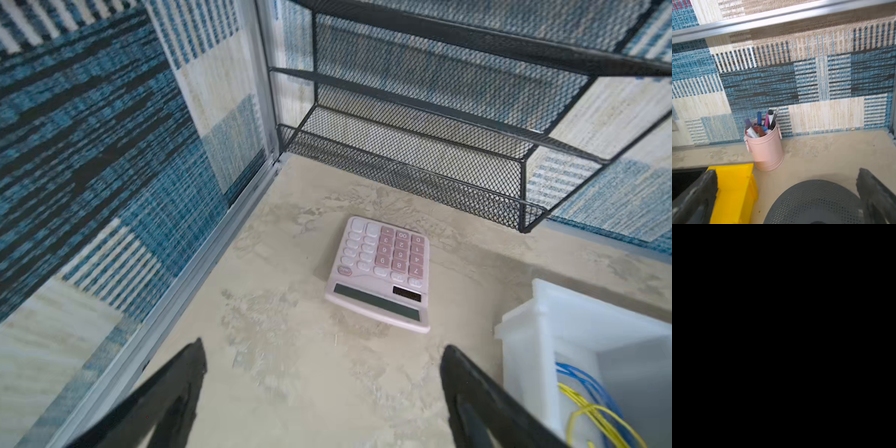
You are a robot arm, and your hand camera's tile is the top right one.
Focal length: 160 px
(1) From the wrist camera view, how far is the dark grey spool at pixel (815,204) from the fingertips? Answer in cm.
Solution: About 26.7 centimeters.
